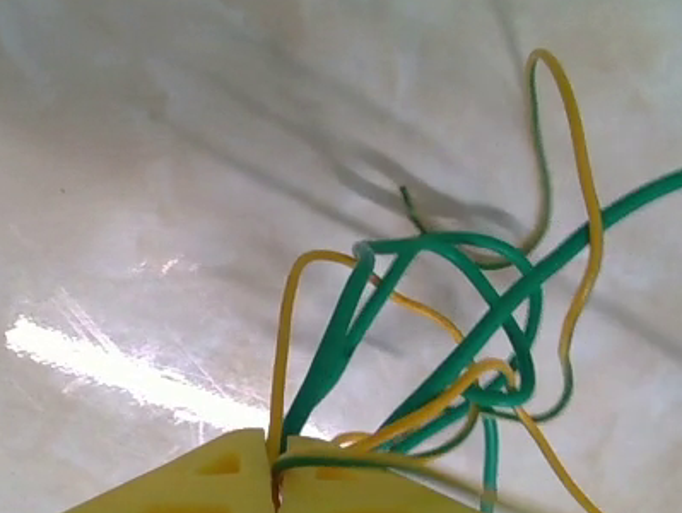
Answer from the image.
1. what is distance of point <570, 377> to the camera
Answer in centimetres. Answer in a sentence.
Point <570, 377> sits about 17.9 cm away.
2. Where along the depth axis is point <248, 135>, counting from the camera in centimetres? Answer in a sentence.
The depth is 13.5 cm.
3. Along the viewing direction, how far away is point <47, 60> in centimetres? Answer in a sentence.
That's 11.9 cm.
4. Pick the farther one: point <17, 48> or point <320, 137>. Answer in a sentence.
It's point <320, 137>.
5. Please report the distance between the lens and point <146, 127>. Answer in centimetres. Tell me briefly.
Close to 12.9 cm.
